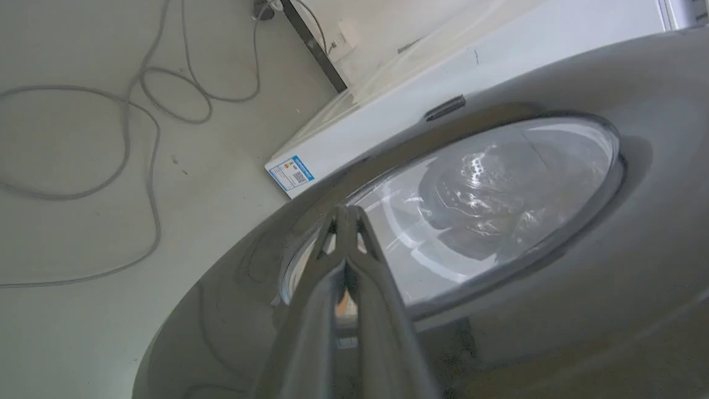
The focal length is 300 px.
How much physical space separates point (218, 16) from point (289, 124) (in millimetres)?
336

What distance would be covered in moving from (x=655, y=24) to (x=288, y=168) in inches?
24.94

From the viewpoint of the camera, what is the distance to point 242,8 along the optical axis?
847 mm

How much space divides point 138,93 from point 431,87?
22.36 inches

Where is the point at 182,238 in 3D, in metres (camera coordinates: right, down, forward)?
(-0.336, 0.075, 0.574)

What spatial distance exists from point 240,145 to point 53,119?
33.9 cm

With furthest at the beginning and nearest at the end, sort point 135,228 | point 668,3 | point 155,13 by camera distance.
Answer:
point 155,13 > point 135,228 > point 668,3

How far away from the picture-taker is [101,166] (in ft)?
1.659

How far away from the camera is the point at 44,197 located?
1.434ft

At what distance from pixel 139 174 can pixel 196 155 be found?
12.0 cm

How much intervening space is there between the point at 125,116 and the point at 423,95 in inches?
21.89

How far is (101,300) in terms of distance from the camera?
45.8 cm

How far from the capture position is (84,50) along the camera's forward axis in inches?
20.81

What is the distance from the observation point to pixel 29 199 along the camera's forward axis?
1.386 feet

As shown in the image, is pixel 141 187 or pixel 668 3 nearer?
pixel 668 3

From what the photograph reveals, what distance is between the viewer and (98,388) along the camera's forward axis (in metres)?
0.424

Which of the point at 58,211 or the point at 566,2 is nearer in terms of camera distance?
the point at 566,2

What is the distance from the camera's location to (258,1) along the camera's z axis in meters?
0.903

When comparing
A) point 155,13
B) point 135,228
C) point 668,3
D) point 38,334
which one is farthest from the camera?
point 155,13

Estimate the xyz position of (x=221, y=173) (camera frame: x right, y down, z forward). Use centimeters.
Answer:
(-30.2, -5.8, 66.9)

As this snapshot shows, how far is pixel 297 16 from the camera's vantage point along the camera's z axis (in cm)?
97.9

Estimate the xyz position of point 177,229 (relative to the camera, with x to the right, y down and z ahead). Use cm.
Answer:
(-34.5, 5.9, 57.1)
